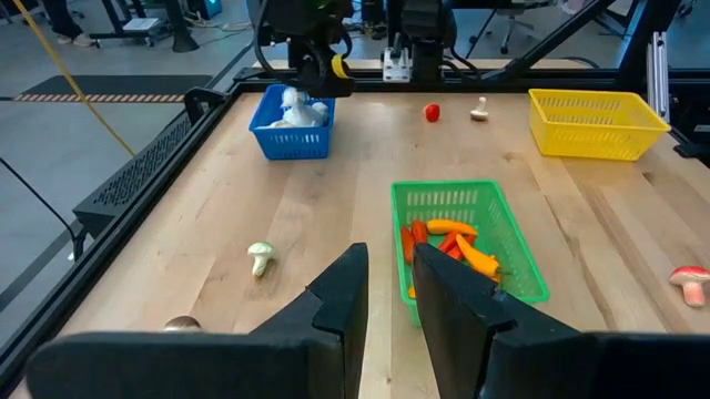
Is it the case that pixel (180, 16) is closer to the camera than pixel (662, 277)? no
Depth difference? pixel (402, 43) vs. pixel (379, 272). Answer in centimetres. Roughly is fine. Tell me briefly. It's 35 cm farther away.
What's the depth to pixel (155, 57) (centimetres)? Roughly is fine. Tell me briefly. Pixel (155, 57) sits about 344 cm away.
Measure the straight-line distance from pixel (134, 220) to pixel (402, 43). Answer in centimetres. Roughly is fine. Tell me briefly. roughly 57 cm
